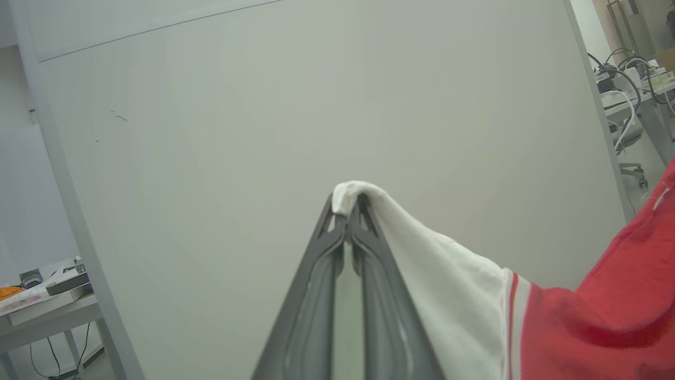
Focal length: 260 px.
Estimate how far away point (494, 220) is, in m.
0.56
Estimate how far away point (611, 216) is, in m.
0.59
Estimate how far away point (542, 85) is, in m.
0.58
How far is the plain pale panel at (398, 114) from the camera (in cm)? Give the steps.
Actual span ≈ 116.3 cm
Opposite edges: (80, 205), (589, 61)
Apparent span = √((589 − 80)² + (205 − 61)²) = 529 px
Distance from the camera = focal length × actual span / apparent span = 260 × 116.3 / 529 = 57.2 cm
